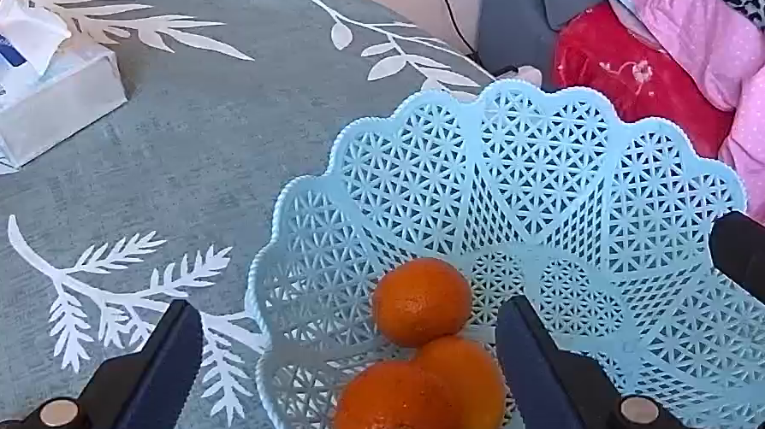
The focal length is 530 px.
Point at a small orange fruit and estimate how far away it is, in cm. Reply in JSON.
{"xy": [423, 301], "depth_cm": 18.7}
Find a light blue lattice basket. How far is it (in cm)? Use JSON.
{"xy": [556, 201], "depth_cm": 24.6}
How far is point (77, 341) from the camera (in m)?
0.204
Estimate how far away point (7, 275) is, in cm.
22.4
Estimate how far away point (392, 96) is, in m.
0.333
